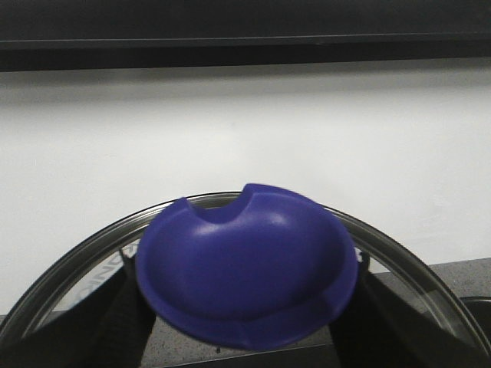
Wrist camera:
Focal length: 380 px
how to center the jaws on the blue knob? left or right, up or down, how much 2 millimeters right and 7 millimeters up, then it's aligned.
